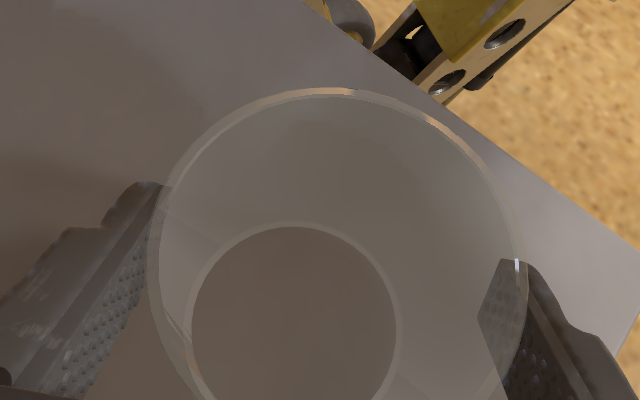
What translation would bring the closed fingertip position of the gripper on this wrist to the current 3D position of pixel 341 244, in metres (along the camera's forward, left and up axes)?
(0.088, -0.006, -0.004)

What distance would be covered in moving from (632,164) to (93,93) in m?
1.15

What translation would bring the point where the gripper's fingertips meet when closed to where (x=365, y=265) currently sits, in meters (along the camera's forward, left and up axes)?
(0.086, -0.016, -0.013)

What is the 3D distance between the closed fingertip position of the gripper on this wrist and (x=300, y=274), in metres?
0.08

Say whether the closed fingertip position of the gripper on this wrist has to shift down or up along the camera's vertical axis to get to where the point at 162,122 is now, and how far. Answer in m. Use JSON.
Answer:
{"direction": "up", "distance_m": 0.048}

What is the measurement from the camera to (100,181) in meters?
0.23

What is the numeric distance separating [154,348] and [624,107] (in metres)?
1.22

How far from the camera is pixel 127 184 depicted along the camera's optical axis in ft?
0.77

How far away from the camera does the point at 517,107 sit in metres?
1.15

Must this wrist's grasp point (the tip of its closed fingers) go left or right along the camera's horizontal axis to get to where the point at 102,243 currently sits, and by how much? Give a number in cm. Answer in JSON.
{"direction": "left", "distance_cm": 4.6}

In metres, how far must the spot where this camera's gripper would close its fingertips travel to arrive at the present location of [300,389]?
0.09

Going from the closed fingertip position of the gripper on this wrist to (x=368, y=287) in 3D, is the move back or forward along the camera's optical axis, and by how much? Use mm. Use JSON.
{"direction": "forward", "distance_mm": 83}

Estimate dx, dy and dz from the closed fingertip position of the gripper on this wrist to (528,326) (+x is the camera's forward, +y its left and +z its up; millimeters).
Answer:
(-25, -43, -14)

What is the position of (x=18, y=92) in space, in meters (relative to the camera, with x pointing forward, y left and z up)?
(0.243, 0.128, 0.046)

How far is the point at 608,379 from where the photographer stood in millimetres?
110

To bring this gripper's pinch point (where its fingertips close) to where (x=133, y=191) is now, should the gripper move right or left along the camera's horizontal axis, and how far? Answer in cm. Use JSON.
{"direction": "left", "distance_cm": 4.7}

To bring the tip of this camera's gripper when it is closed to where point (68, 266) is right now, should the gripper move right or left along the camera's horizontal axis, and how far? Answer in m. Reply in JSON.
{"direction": "left", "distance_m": 0.048}

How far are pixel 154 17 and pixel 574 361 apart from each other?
23.0cm

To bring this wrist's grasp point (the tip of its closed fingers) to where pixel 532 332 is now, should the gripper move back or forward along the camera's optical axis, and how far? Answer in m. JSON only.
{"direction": "back", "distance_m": 0.027}

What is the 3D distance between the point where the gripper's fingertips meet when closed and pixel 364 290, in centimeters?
8.7
